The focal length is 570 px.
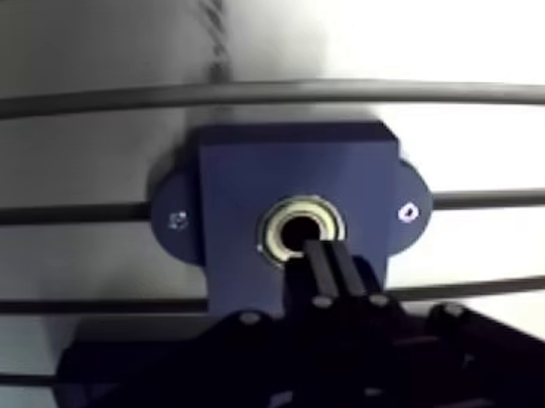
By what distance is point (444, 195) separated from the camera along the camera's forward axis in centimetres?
25.1

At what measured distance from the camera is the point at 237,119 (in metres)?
0.22

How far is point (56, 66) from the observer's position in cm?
20.6

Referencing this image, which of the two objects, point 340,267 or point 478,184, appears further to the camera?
point 478,184

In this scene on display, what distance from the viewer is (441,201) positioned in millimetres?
251

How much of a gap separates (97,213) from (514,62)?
193 millimetres

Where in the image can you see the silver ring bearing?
(273, 231)

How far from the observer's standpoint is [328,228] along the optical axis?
0.22m

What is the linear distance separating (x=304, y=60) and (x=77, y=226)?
0.12 metres

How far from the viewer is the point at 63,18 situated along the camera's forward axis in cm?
19.8

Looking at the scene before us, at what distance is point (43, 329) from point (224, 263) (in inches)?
4.32

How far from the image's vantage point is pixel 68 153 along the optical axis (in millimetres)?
222

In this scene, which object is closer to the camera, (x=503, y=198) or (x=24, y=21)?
(x=24, y=21)

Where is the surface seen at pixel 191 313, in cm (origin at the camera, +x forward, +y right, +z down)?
(26.3, -3.8, 5.2)

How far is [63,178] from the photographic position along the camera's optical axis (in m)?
0.23

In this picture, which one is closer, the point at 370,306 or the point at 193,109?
the point at 370,306

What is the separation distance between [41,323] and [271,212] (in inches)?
5.24

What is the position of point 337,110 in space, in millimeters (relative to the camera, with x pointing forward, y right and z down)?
(224, 26, -37)
